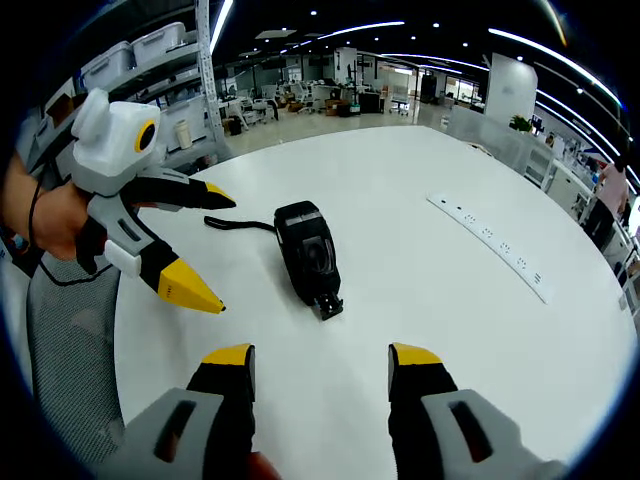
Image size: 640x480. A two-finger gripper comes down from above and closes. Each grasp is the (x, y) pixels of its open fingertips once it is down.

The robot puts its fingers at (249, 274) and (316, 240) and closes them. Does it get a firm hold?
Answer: No

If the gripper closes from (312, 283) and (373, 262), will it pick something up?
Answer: No

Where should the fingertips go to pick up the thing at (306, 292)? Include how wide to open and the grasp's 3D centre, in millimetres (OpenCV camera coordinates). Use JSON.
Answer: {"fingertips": [[278, 263], [339, 241]], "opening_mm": 64, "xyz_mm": [-13, 5, 201]}

